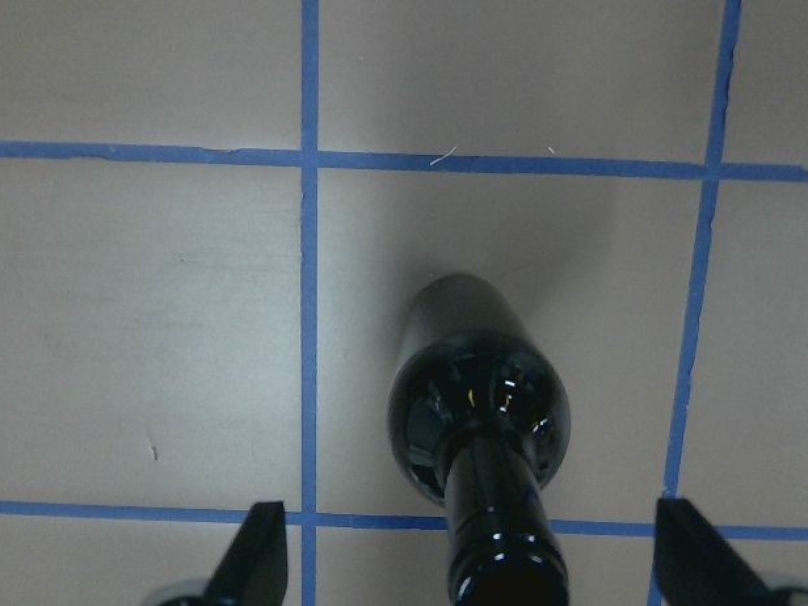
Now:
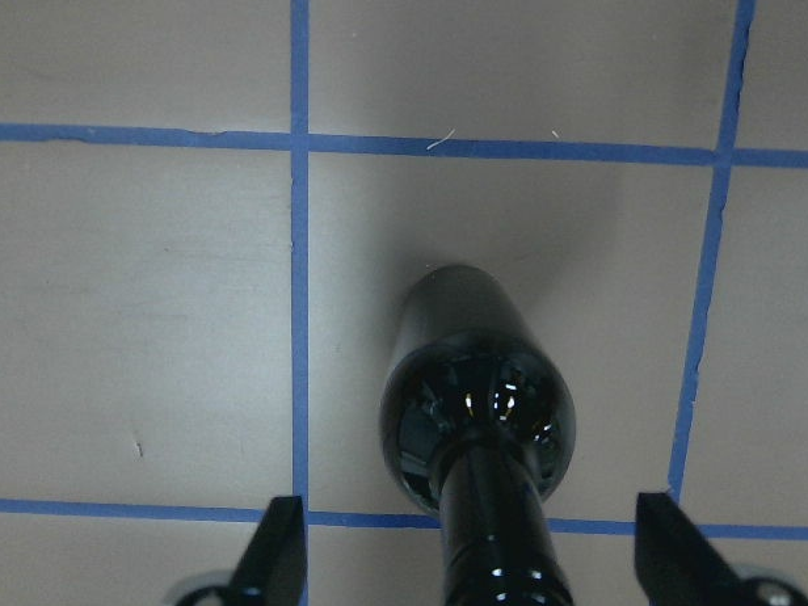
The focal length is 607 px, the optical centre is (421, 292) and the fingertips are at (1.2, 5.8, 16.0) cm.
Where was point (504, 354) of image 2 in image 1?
[504, 353]
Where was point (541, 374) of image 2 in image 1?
[538, 372]
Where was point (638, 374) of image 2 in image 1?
[633, 378]
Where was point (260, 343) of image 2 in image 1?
[270, 349]
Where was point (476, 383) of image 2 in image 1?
[478, 380]
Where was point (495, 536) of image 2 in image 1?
[495, 508]
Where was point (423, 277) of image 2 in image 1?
[426, 286]
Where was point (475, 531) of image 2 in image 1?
[477, 505]
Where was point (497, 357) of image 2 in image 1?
[497, 356]
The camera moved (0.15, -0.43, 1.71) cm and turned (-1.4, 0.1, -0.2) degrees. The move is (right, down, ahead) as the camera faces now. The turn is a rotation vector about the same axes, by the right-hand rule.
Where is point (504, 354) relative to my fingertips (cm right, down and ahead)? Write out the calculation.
In image 1: (504, 353)
Lens distortion: small
Without the rotation = (504, 353) rotated by (1.4, -0.1, 0.2) degrees = (503, 338)
Parallax in y = 338 − 354 = -16 px
Pixels from centre = 338 − 292 = 46 px
Depth = (focal length × move down − pixels from centre × move ahead) / parallax = (607 × (-0.43) − 46 × 1.71) / (-16) = (-261.01 − 78.66) / (-16) = -339.67 / (-16) = 21.2 cm
Right of the camera = (x − centre x) × depth / focal length = (504 − 421) × 21.2 / 607 = 2.9 cm
Down from the camera = (y − centre y) × depth / focal length = (354 − 292) × 21.2 / 607 = 2.2 cm
Offset = (right, down, depth) − fingertips = (2.9, 2.2, 21.2) − (1.2, 5.8, 16.0) = (1.7, -3.6, 5.2) cm
Between the fingers? no
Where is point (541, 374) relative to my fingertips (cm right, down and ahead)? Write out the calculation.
In image 1: (538, 372)
Lens distortion: small
Without the rotation = (538, 372) rotated by (1.4, -0.1, 0.2) degrees = (536, 357)
Parallax in y = 357 − 374 = -17 px
Pixels from centre = 357 − 292 = 65 px
Depth = (focal length × move down − pixels from centre × move ahead) / parallax = (607 × (-0.43) − 65 × 1.71) / (-17) = (-261.01 − 111.15) / (-17) = -372.16 / (-17) = 21.9 cm
Right of the camera = (x − centre x) × depth / focal length = (541 − 421) × 21.9 / 607 = 4.3 cm
Down from the camera = (y − centre y) × depth / focal length = (374 − 292) × 21.9 / 607 = 3.0 cm
Offset = (right, down, depth) − fingertips = (4.3, 3.0, 21.9) − (1.2, 5.8, 16.0) = (3.1, -2.8, 5.9) cm
Between the fingers? no
